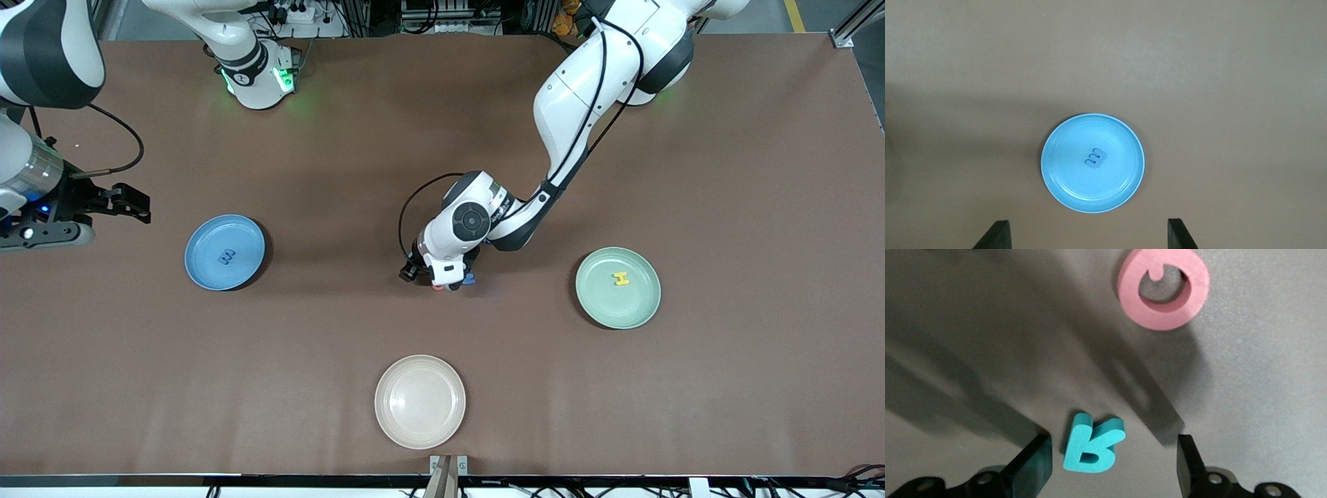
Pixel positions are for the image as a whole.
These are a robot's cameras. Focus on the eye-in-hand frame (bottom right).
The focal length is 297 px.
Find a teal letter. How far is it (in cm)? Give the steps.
Position in the image: (1093, 444)
Edges: (1068, 440), (1114, 447)
Apparent size = √((1114 - 1068)² + (447 - 440)²) = 47 px
Actual size ≈ 2.3 cm
Distance = focal length · actual size / apparent size = 297 · 2.3 / 47 = 14.5 cm
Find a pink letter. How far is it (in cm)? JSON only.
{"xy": [1163, 285], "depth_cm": 11.2}
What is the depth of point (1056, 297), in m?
0.11
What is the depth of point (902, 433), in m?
0.14
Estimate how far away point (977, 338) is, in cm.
11.6
